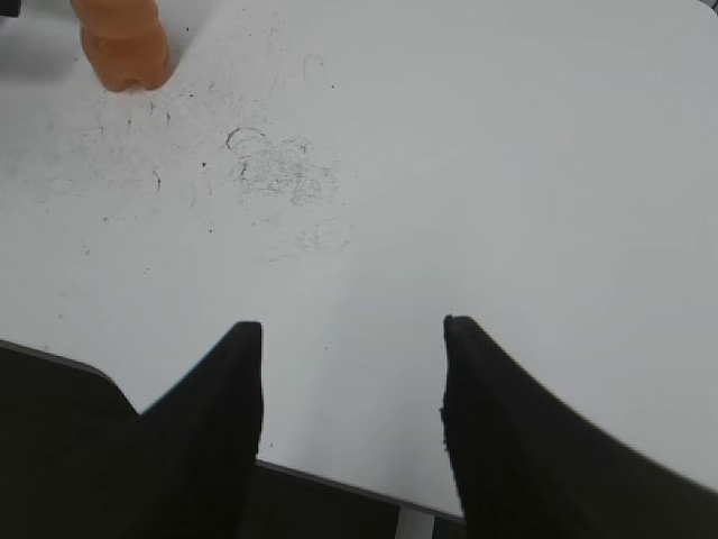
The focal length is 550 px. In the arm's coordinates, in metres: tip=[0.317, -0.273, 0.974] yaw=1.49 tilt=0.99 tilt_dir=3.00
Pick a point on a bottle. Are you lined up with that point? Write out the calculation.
Bottle: pixel (123, 36)
Where the gripper would land if lowered vertically: (311, 500)
Error right in the image ≈ -0.141 m
Error up in the image ≈ 0.288 m
Image right, in the arm's axes = (cos(yaw), sin(yaw)) = (cos(1.49), sin(1.49)) = (0.081, 0.997)
Image up, in the arm's axes = (-sin(yaw), cos(yaw)) = (-0.997, 0.081)
Move = error right × image right + error up × image up = -0.141 × (0.081, 0.997) + 0.288 × (-0.997, 0.081) = (-0.299, -0.117) m
Target = tip + move = (0.317, -0.273) + (-0.299, -0.117) = (0.018, -0.390) m
Length of the move = √((-0.299)² + (-0.117)²) = 0.321 m
Lined up (within 0.02 m)? 0.321 ≥ 0.02, so no
